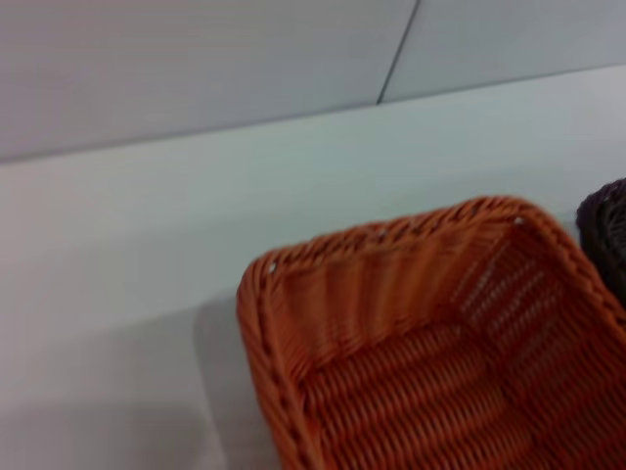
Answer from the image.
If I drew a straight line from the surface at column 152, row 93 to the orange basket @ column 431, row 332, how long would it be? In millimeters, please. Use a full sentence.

Going straight from the surface at column 152, row 93 to the orange basket @ column 431, row 332 covers 261 mm.

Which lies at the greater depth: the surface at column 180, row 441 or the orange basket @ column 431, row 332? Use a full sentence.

Of the surface at column 180, row 441 and the orange basket @ column 431, row 332, the more remote from the camera is the orange basket @ column 431, row 332.

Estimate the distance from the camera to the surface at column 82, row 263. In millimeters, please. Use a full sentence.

The distance between the lens and the surface at column 82, row 263 is 395 mm.

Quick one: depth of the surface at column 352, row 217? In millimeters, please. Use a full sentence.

The depth of the surface at column 352, row 217 is 469 mm.

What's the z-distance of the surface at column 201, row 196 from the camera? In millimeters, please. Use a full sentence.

From the lens, the surface at column 201, row 196 is about 450 mm away.

